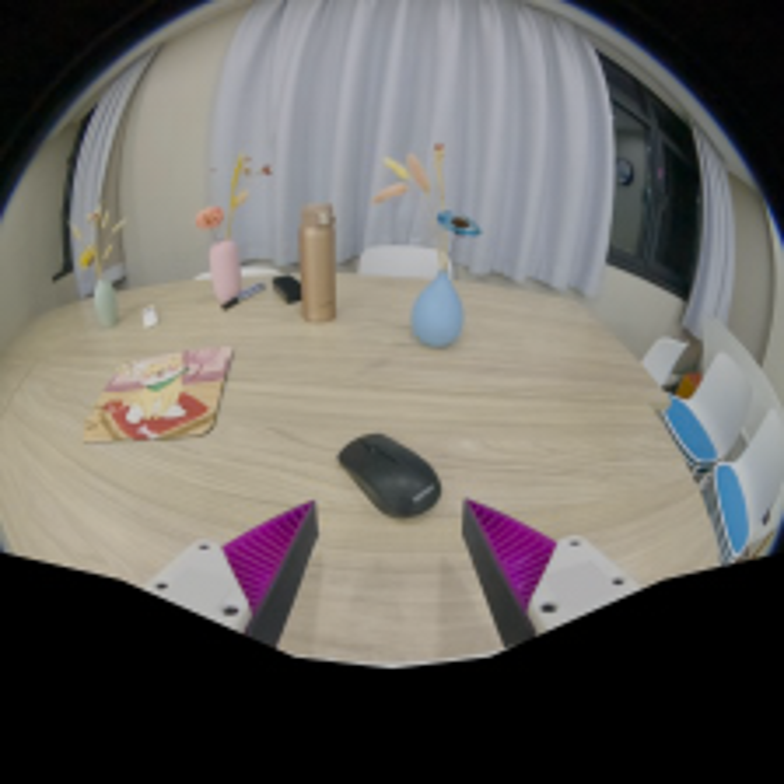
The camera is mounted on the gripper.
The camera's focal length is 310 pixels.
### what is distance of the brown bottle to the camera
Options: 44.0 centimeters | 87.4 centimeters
44.0 centimeters

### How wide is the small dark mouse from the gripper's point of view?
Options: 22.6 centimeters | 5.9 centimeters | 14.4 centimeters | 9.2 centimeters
5.9 centimeters

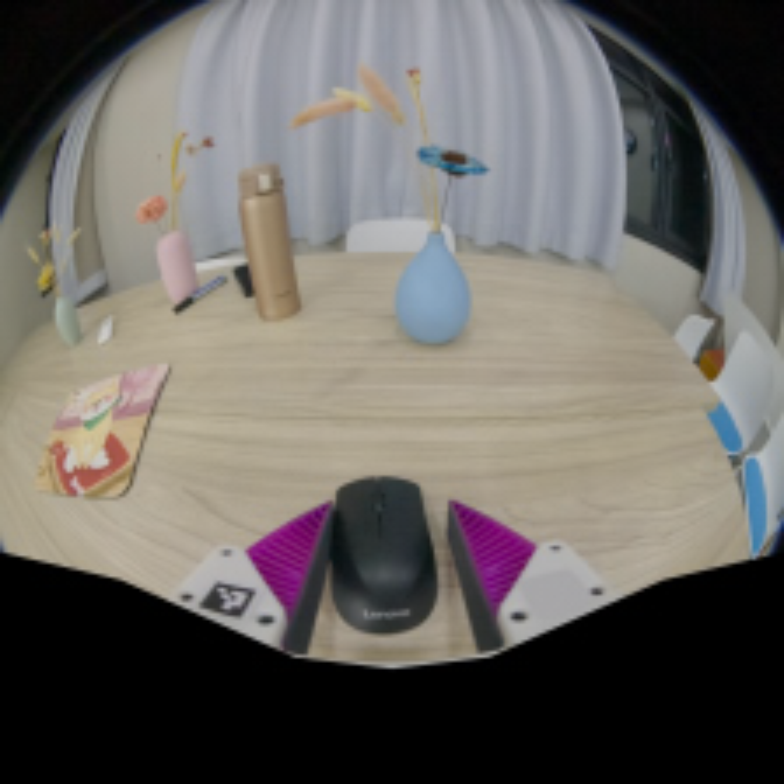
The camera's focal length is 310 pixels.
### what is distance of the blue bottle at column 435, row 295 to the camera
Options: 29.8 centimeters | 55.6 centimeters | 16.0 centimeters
29.8 centimeters

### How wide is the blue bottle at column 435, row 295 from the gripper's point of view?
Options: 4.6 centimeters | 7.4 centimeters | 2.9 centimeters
7.4 centimeters

